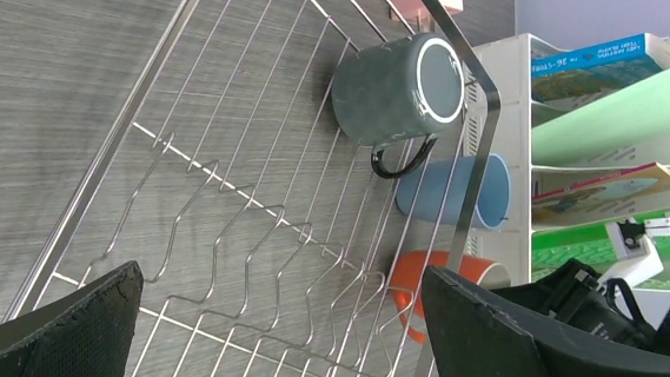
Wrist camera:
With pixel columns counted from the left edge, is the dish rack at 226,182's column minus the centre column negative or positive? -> negative
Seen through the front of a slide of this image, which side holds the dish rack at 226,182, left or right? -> left
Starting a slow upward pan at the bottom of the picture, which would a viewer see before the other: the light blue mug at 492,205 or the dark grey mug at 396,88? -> the light blue mug
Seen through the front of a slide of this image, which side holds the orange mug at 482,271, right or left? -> right
